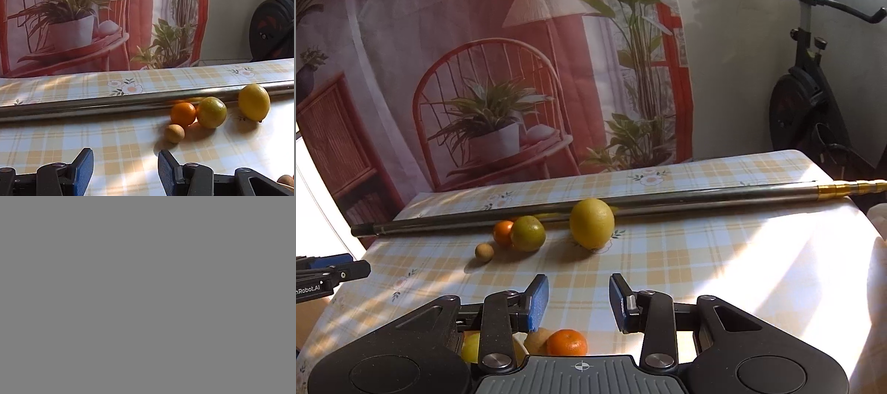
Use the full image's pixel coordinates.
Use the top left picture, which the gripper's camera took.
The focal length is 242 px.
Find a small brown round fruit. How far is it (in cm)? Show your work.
Location: (174, 134)
Edge pixels: (165, 128), (183, 138)
Apparent span = √((183 − 165)² + (138 − 128)²) = 21 px
Real span ≈ 2.8 cm
Depth = focal length × real span ÷ apparent span = 242 × 2.8 ÷ 21 = 32.3 cm
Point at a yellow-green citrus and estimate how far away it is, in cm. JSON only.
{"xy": [212, 111], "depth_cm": 33.0}
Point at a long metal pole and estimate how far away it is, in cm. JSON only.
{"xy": [97, 104], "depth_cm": 36.8}
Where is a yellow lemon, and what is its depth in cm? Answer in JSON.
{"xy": [253, 102], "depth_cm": 34.0}
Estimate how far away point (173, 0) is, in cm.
85.7
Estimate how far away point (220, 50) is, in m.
1.516
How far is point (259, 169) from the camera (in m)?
0.280
